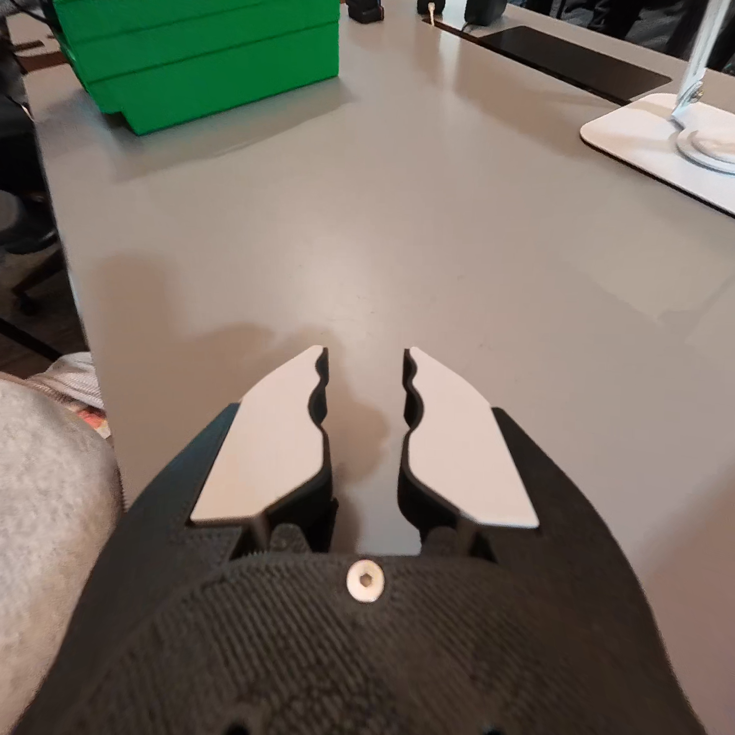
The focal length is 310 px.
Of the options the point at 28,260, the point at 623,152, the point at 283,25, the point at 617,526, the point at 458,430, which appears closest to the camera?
the point at 458,430

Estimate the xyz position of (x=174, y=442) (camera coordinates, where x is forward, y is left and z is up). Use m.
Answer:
(0.175, 0.109, -0.043)

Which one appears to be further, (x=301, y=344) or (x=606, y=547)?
(x=301, y=344)

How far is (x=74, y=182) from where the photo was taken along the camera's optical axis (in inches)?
11.84

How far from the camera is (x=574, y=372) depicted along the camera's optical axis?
192 millimetres

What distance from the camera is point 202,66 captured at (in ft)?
1.071

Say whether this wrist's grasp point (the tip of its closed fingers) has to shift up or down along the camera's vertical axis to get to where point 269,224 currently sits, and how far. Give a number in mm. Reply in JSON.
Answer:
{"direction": "up", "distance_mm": 116}

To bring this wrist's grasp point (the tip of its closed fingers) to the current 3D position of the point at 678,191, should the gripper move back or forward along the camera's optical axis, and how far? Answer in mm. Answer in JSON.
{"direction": "forward", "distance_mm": 133}

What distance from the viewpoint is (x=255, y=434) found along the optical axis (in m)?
0.083

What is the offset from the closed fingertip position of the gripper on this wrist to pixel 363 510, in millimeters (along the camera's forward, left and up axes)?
(11, 2, -79)

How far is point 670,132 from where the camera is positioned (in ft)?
1.046

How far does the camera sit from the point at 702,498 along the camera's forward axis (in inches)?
6.11

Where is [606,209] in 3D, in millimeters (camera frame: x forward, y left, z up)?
(268, -207, 138)

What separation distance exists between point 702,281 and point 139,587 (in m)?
0.347

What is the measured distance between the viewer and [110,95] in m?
0.304

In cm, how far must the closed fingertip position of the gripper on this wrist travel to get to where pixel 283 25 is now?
42.4

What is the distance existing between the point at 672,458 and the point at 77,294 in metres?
0.399

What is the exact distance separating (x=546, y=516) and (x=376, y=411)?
0.398 ft

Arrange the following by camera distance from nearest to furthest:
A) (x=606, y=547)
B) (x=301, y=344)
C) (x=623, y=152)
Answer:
(x=606, y=547) < (x=301, y=344) < (x=623, y=152)

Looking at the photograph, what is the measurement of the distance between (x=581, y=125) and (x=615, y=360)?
30.7cm

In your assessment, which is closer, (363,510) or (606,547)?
(606,547)

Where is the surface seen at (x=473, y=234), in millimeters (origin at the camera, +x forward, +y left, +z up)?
(256, -88, 111)

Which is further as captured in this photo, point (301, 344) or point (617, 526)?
point (301, 344)

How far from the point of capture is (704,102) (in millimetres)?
356

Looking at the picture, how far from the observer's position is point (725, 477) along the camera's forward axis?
16.0 cm

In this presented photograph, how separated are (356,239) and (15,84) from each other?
912 mm

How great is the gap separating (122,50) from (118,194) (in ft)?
0.430
